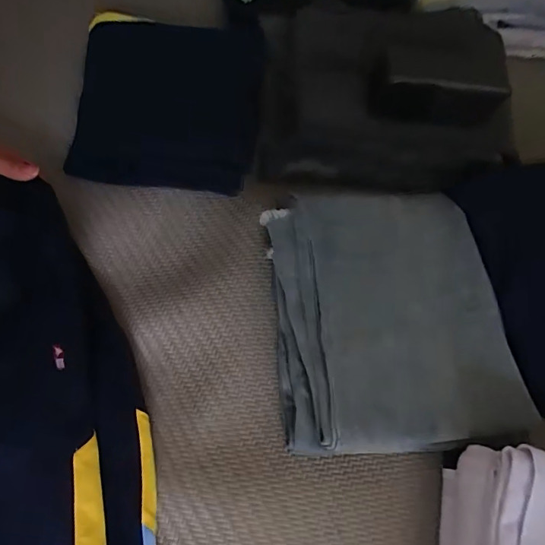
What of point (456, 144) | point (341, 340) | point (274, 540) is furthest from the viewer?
point (456, 144)

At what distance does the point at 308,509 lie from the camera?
1.323 feet

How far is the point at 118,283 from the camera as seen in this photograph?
0.463m

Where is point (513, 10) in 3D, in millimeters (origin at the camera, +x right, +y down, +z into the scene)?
(311, -345, 694)

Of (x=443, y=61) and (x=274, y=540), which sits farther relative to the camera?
(x=443, y=61)

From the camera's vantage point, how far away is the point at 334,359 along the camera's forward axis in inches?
16.82

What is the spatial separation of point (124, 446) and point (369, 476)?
23.0cm

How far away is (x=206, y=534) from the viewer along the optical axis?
37.6cm

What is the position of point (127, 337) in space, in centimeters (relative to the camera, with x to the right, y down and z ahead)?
(-14.8, 6.7, 43.7)

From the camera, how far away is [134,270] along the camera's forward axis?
475mm

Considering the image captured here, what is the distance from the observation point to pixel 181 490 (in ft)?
1.258

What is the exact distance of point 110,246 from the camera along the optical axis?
48.0 cm

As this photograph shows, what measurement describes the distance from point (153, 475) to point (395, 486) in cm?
22.6

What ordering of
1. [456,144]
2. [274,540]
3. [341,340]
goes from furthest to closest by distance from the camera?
[456,144] > [341,340] > [274,540]

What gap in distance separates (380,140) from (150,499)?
0.442 metres

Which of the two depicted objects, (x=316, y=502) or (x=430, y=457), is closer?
(x=316, y=502)

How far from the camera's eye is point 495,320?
0.485 m

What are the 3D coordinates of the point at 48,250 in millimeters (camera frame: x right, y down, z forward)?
(-221, -21, 419)

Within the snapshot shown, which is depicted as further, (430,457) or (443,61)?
(443,61)

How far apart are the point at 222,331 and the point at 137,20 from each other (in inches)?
15.58

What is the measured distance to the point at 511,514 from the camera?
36.6 cm

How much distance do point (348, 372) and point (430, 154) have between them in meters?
0.282

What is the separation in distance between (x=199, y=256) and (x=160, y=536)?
0.908ft
